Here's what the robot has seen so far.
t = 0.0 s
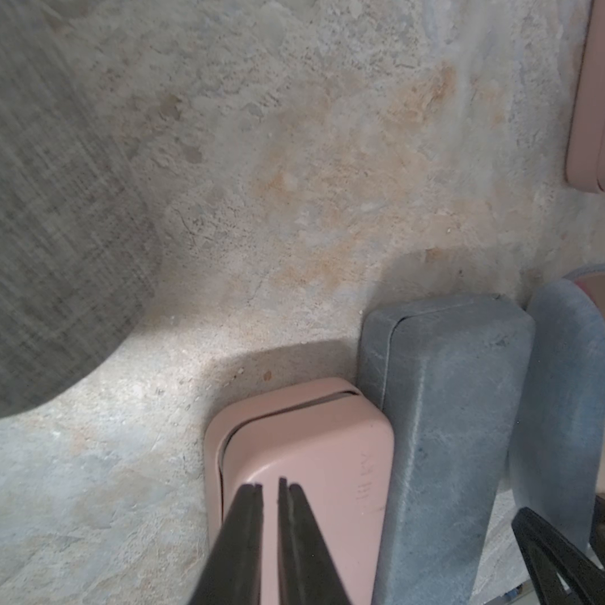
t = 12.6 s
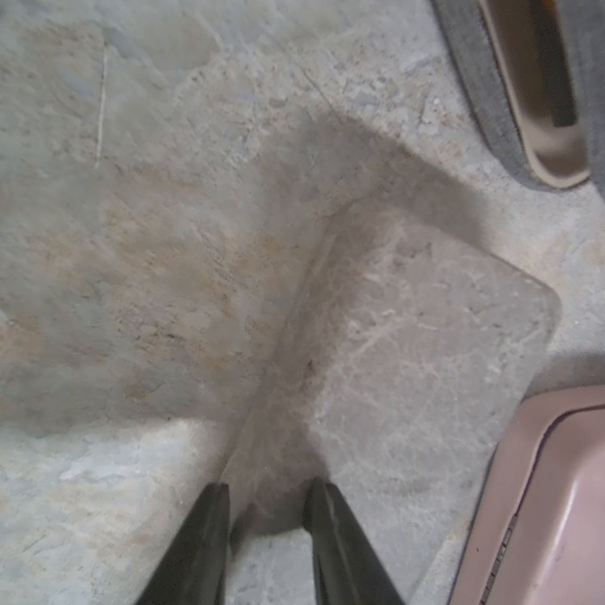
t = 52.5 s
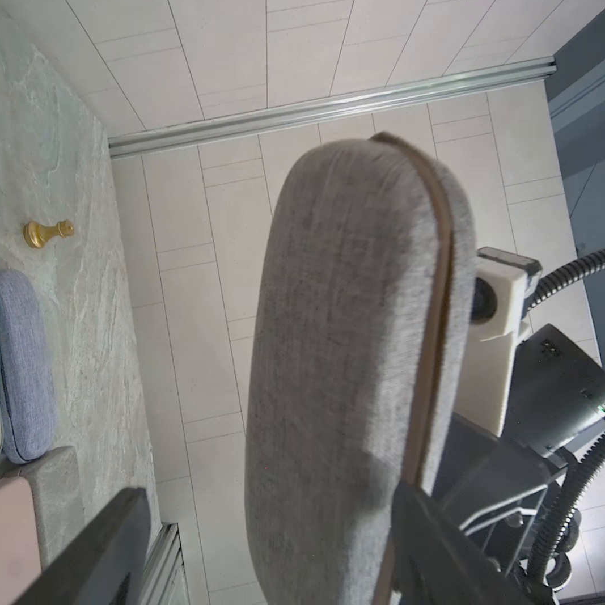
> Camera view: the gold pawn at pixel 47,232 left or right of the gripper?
Left
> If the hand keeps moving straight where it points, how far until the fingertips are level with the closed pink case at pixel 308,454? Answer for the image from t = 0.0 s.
Approximately 27 mm
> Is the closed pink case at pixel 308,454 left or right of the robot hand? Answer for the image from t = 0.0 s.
Right
